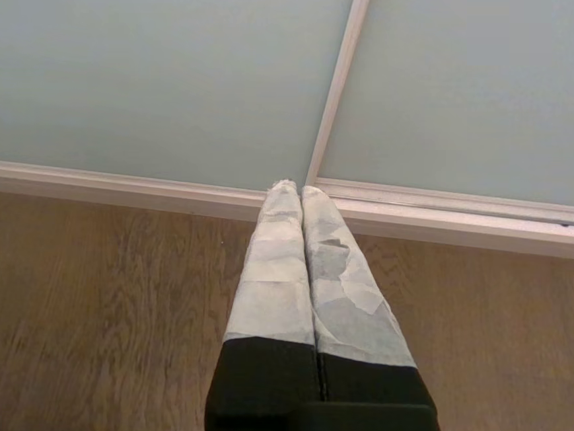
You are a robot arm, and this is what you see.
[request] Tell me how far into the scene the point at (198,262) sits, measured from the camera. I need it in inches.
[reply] 28.8
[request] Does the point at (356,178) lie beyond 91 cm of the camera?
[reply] No.
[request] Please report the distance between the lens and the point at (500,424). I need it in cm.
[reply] 67.0
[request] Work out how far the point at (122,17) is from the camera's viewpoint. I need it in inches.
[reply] 17.3
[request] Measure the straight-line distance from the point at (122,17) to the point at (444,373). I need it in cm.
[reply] 67.7
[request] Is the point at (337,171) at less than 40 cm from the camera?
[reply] No.
